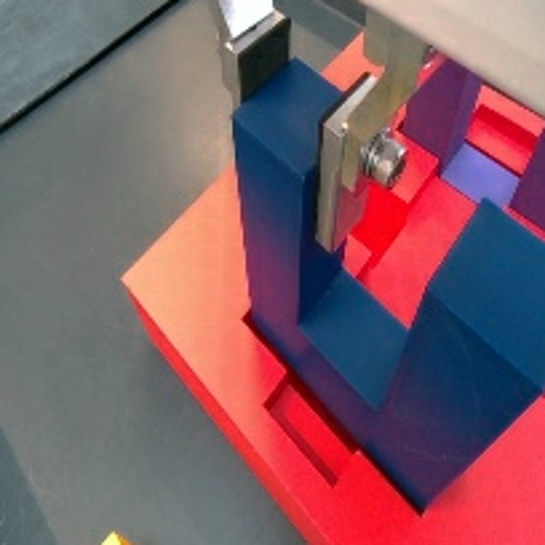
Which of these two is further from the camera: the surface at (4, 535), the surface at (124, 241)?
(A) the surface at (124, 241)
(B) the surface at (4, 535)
A
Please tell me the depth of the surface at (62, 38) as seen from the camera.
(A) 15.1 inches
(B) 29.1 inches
A
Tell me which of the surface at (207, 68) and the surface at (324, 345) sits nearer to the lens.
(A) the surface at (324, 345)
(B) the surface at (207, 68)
A
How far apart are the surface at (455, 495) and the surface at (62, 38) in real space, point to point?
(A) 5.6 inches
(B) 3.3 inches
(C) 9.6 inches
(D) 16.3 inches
D
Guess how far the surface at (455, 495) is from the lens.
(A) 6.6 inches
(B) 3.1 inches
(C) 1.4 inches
A
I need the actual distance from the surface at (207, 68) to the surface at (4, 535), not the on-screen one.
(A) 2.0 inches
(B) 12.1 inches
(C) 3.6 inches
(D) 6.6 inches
B
